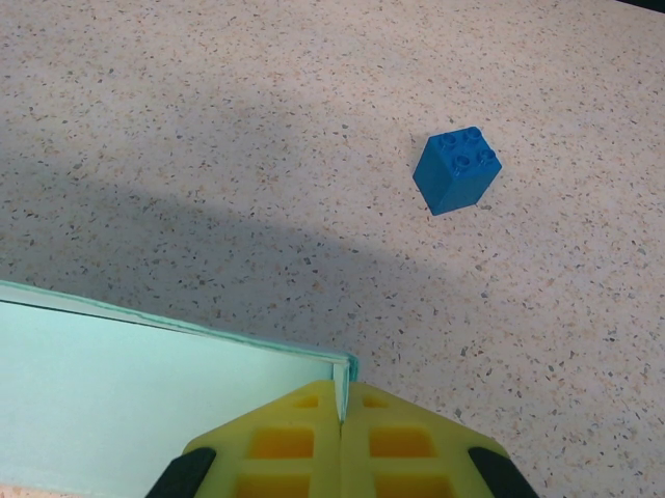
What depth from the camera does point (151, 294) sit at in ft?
0.707

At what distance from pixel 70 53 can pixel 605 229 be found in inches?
15.27

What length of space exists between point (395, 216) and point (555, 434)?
0.471 feet

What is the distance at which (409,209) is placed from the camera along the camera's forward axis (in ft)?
0.834

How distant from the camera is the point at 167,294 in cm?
21.6

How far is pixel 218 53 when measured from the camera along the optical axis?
11.90 inches

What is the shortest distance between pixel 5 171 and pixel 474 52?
0.343m

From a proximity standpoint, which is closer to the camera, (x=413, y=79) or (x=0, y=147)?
(x=0, y=147)

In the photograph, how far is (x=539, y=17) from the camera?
0.359m

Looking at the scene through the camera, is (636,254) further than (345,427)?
Yes

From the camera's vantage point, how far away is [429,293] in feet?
0.754

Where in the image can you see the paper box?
(135, 398)

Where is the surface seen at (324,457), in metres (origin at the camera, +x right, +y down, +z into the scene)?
(-0.001, 0.031, 0.061)

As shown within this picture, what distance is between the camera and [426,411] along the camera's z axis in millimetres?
76

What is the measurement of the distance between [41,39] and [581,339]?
0.411 metres

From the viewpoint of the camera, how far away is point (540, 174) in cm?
27.7

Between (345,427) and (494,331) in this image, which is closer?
(345,427)

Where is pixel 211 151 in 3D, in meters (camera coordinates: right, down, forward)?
(-0.079, -0.065, 0.261)
